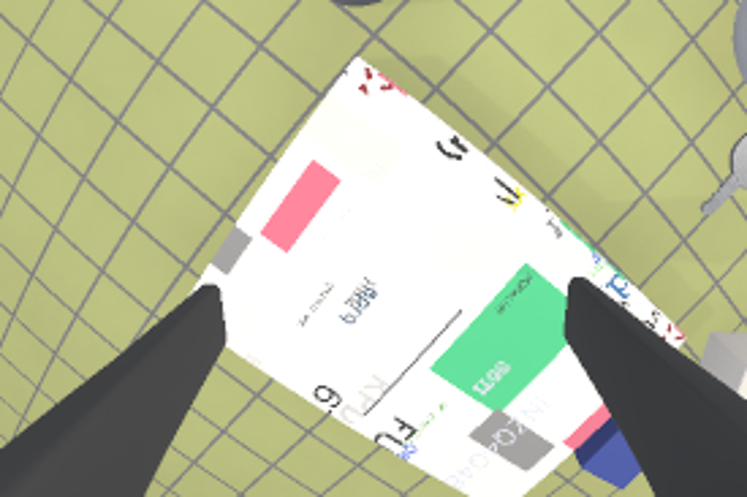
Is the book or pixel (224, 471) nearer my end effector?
the book

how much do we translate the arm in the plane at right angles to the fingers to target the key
right: 6.3 inches, up: 1.2 inches

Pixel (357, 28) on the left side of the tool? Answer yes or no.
yes

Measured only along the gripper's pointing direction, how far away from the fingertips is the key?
3.3 inches

